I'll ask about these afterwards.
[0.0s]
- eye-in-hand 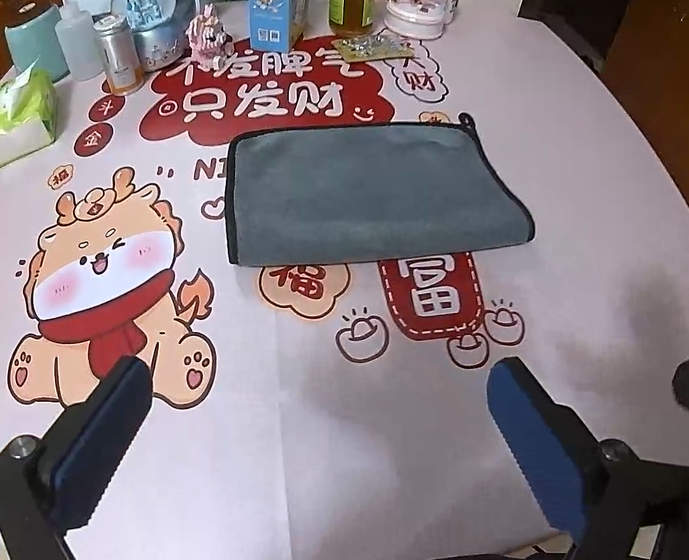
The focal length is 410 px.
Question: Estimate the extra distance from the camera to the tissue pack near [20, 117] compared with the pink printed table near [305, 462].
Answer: 85 millimeters

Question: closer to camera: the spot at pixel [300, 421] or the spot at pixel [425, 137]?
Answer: the spot at pixel [300, 421]

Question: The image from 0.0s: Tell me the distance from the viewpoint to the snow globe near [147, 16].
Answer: 454 millimeters

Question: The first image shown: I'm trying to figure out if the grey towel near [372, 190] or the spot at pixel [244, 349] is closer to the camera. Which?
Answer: the spot at pixel [244, 349]

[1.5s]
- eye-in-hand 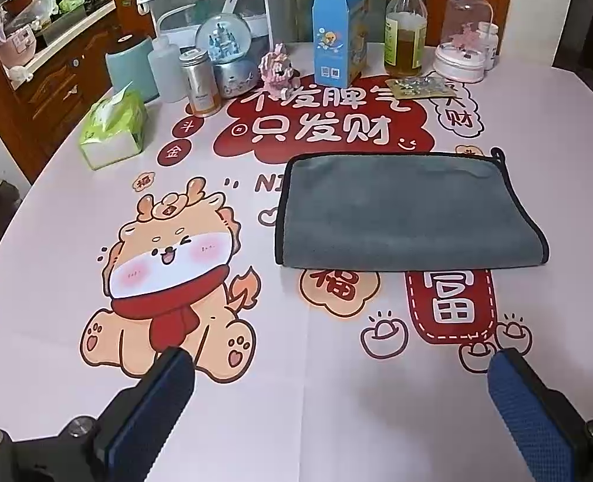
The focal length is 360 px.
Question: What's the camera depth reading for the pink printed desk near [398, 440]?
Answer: 266 millimeters

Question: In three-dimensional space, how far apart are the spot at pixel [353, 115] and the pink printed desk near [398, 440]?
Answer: 462 millimeters

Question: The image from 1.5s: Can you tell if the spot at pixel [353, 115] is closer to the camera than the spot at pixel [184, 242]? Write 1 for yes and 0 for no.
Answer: 0

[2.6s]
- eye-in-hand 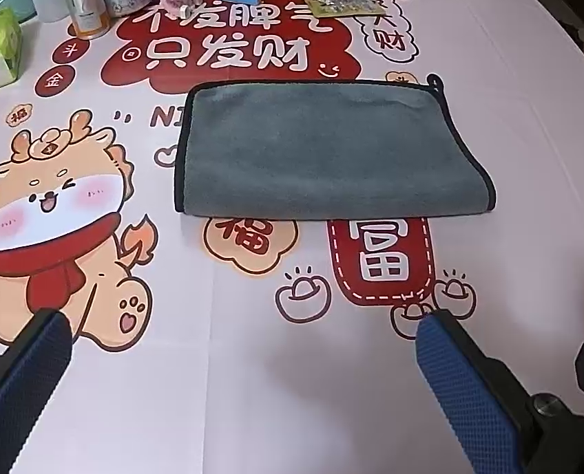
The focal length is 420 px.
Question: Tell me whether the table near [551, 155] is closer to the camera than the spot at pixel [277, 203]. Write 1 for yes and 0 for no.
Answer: 0

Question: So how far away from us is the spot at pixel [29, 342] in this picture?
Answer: 85 millimeters

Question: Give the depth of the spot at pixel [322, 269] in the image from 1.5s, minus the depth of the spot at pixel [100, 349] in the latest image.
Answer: 59 millimeters

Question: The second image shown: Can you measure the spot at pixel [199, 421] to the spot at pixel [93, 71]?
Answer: 1862 millimeters

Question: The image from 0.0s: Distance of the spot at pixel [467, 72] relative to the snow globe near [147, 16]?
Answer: 495 millimeters

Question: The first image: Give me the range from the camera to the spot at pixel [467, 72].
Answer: 569 millimeters

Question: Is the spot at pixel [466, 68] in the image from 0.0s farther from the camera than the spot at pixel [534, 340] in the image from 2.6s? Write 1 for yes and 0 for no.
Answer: 1

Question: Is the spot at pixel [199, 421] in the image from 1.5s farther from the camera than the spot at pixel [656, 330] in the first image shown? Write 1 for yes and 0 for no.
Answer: 0

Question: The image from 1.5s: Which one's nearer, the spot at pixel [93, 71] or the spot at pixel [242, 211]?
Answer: the spot at pixel [242, 211]

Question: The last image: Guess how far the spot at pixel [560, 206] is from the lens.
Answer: 411 millimeters

